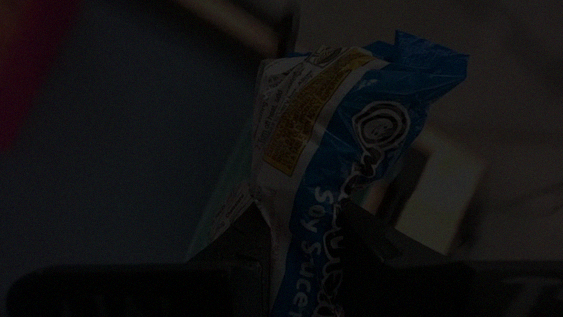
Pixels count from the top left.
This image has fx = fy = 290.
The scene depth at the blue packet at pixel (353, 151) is 3.1 in.
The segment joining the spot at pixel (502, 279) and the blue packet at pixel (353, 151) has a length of 1.9 in.
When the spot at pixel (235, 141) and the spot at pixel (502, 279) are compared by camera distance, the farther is the spot at pixel (235, 141).
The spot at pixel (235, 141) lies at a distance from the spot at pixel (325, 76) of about 8.7 in.
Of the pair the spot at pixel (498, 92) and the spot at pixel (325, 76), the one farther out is the spot at pixel (498, 92).
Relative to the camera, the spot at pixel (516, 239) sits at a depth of 17.1 in.
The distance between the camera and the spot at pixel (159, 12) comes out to 10.6 in.
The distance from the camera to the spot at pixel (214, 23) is 10.7 in.
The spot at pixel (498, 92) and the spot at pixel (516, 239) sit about 8.9 in from each other.
